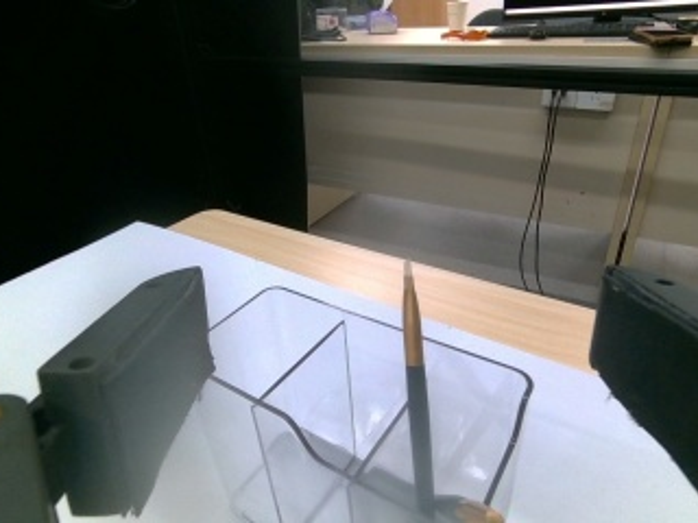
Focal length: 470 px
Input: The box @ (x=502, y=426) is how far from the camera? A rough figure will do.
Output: Roughly 18 cm
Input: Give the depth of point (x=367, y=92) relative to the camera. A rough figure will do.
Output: Roughly 150 cm
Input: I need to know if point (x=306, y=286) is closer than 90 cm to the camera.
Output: Yes
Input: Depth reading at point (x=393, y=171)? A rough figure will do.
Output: Roughly 158 cm
